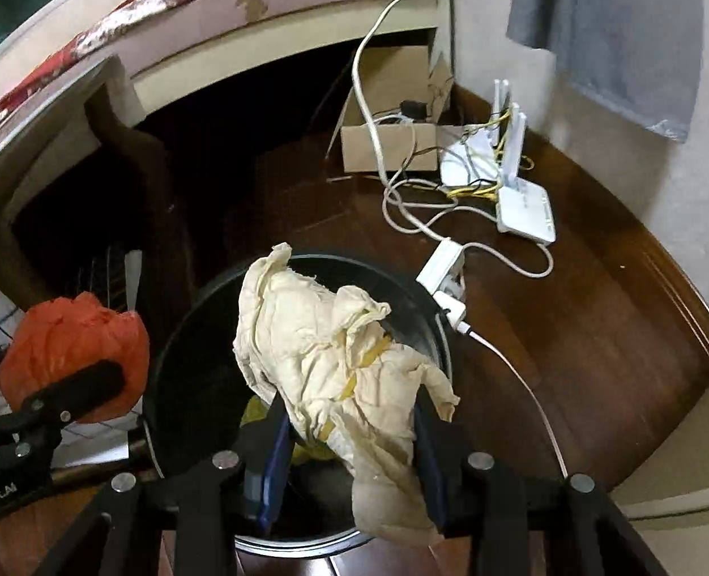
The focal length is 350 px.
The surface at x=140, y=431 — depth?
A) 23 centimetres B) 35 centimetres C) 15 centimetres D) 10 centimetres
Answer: B
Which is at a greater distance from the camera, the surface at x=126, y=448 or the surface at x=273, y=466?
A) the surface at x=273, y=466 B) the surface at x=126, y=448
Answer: B
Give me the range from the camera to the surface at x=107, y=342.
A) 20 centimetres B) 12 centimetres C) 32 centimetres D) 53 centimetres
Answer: B
